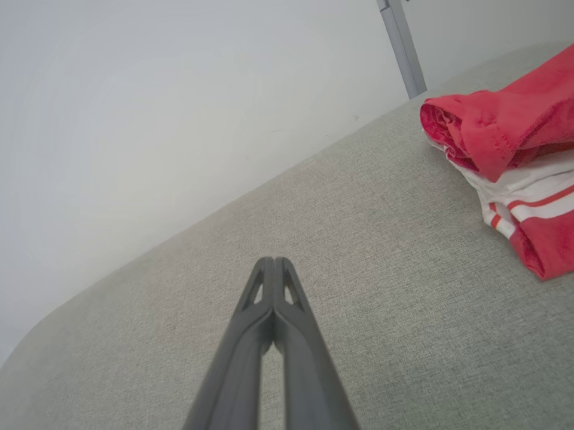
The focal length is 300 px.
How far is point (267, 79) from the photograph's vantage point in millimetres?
546

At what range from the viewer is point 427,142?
306 millimetres

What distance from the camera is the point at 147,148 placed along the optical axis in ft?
1.82

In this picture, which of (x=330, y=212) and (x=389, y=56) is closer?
(x=330, y=212)

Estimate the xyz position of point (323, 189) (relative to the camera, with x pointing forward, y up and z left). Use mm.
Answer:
(337, 30, -41)

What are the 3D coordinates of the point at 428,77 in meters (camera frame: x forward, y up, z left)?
(0.576, 0.265, -0.272)

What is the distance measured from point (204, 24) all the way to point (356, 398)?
1.798 feet

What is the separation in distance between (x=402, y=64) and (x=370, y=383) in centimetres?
58.0

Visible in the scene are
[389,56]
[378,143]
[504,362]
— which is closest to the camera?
[504,362]

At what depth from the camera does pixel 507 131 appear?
175 mm

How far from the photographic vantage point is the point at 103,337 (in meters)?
0.35

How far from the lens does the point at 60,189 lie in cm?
55.5

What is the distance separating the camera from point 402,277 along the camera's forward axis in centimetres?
20.7

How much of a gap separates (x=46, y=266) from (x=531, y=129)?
84.0 centimetres

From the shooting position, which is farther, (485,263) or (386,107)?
(386,107)

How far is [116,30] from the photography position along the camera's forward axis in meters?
0.44

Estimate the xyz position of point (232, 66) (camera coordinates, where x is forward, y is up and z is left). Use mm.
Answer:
(527, 270, 98)

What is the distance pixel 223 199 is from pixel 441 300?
505mm

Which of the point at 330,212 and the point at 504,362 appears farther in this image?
the point at 330,212

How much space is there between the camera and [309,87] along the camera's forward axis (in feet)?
1.84

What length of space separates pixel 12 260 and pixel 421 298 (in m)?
0.81

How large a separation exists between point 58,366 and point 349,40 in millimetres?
682

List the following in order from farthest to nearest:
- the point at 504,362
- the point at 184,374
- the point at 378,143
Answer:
the point at 378,143
the point at 184,374
the point at 504,362
